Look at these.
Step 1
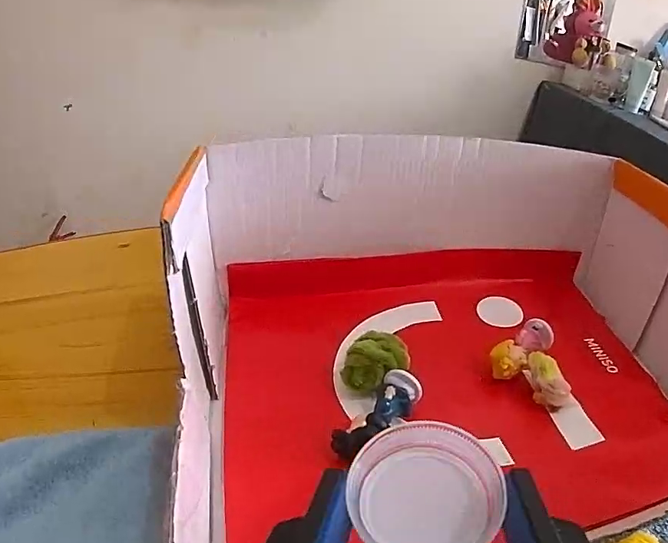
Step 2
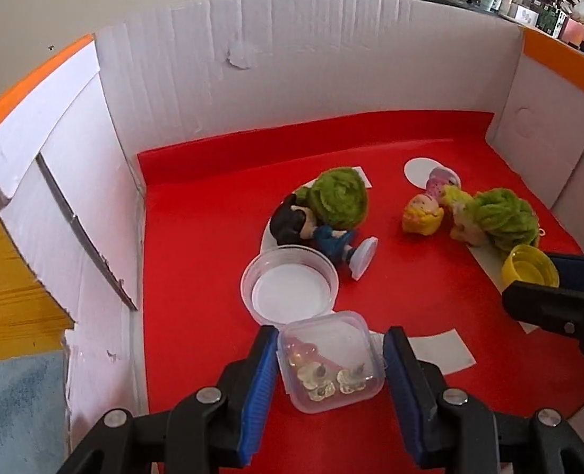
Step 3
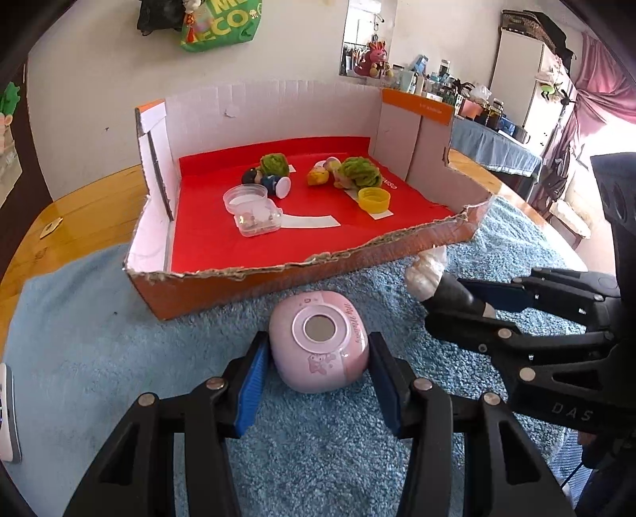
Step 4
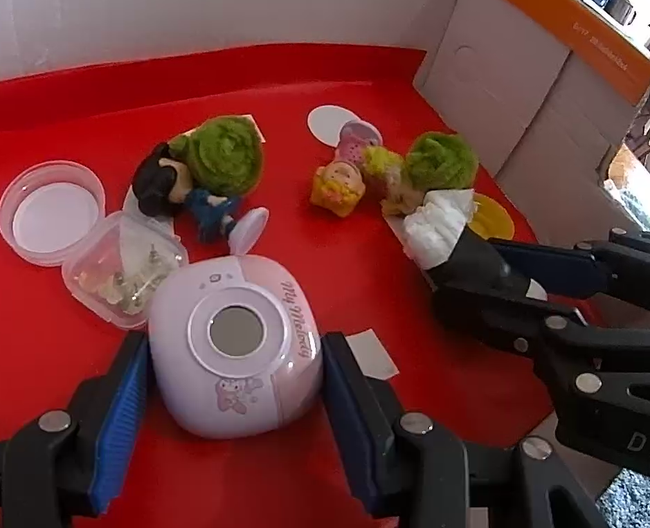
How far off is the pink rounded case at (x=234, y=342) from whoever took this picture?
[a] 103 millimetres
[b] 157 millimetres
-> [a] 103 millimetres
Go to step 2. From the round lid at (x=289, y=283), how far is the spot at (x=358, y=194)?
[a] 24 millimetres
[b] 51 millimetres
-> [b] 51 millimetres
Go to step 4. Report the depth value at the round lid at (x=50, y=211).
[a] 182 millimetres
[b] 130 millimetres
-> [b] 130 millimetres
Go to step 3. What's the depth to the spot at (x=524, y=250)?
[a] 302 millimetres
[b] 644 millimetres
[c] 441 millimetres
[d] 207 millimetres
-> [d] 207 millimetres
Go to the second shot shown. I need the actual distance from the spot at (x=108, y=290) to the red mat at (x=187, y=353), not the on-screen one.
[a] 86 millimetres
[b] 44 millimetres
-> [b] 44 millimetres
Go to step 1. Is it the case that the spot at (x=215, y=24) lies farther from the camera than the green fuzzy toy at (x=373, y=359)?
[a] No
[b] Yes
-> [b] Yes
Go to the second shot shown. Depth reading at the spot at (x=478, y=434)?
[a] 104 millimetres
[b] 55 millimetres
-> [b] 55 millimetres
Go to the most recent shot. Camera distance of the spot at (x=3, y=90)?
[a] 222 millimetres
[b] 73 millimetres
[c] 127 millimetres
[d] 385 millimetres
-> [c] 127 millimetres
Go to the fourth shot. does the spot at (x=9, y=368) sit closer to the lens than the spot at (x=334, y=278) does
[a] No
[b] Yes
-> [b] Yes
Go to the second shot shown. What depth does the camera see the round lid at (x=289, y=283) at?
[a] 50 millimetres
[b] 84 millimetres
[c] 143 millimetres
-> [c] 143 millimetres
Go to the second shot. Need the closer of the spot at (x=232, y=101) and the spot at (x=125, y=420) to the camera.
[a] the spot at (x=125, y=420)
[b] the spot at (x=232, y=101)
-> [a] the spot at (x=125, y=420)
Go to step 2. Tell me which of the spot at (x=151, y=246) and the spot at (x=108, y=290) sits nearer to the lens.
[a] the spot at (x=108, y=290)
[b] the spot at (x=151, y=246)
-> [a] the spot at (x=108, y=290)
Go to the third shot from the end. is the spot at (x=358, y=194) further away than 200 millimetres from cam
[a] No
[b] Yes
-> [a] No
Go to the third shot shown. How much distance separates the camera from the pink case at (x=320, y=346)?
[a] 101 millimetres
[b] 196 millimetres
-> [a] 101 millimetres
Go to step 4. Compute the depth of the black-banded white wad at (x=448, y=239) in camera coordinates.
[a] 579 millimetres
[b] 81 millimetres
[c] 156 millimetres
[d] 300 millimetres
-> [c] 156 millimetres
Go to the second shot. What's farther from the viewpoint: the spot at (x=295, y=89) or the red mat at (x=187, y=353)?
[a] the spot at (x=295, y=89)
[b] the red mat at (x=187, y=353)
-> [a] the spot at (x=295, y=89)
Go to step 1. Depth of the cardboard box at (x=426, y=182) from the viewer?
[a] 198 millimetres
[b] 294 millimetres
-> [b] 294 millimetres
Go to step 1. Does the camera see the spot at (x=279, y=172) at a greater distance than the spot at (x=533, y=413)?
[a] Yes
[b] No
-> [a] Yes
